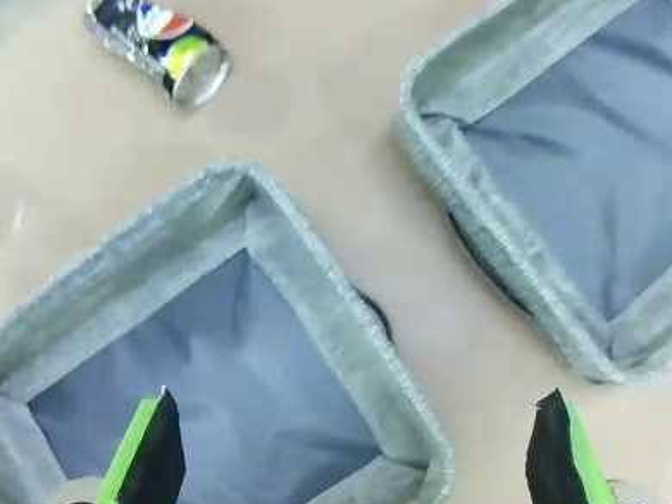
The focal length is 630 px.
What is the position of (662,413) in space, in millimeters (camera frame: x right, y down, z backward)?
(215, 106, -363)

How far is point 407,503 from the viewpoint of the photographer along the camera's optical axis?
33.7 cm

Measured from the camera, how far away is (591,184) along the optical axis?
391 millimetres

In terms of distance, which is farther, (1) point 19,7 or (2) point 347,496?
(1) point 19,7

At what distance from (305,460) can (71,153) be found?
0.926 feet

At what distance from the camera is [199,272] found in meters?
0.41

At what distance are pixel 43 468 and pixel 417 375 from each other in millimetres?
272

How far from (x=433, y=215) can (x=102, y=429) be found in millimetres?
268

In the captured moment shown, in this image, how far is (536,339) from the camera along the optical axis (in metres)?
0.38

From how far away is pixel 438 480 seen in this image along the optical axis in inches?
11.97

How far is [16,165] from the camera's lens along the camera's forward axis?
0.45 m

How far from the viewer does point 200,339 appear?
0.40 metres

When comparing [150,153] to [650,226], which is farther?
[150,153]

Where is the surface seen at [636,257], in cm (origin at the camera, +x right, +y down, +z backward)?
(19.8, 0.3, -38.0)

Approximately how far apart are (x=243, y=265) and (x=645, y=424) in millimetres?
285

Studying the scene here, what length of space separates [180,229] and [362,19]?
0.20 meters

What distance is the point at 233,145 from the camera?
427 millimetres

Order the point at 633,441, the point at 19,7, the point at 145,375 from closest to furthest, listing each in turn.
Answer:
the point at 633,441 < the point at 145,375 < the point at 19,7

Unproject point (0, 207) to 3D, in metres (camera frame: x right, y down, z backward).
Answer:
(-0.264, -0.036, -0.443)

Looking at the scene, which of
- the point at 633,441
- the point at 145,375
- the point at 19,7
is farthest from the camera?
the point at 19,7

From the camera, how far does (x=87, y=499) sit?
0.10 metres

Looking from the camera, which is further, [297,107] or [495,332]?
[297,107]

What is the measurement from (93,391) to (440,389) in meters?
0.23
